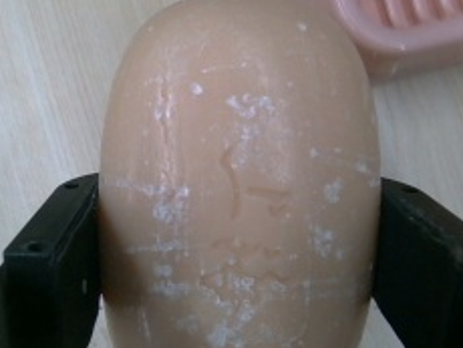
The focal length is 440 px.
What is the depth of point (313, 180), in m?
0.070
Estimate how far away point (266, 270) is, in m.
0.070
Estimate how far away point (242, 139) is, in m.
0.069
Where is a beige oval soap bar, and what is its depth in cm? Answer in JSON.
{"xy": [240, 182], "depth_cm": 6.9}
